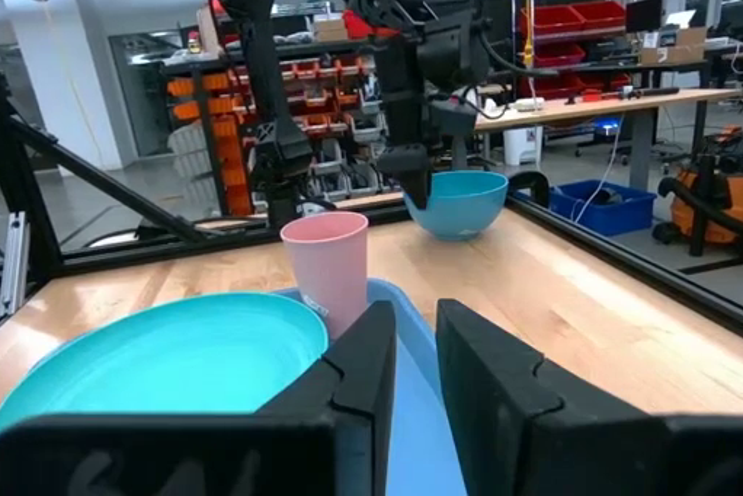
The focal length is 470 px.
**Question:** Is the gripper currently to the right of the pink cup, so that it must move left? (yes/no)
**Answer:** Yes

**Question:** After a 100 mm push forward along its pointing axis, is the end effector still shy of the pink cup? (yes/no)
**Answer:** Yes

